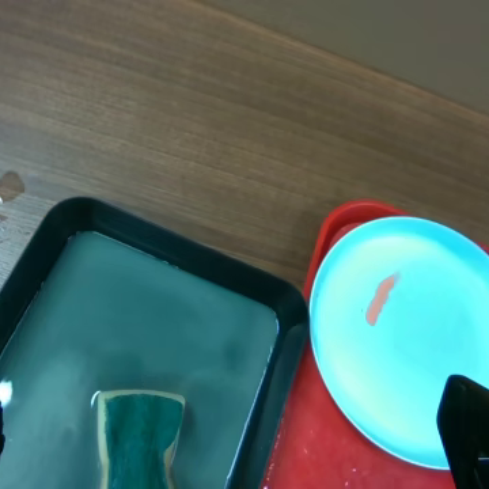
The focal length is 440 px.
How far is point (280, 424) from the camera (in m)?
0.302
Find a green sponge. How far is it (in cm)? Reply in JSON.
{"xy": [140, 413], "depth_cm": 27.0}
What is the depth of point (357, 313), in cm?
33.9
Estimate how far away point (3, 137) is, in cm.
34.4
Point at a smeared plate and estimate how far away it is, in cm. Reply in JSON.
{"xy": [408, 277], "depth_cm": 35.8}
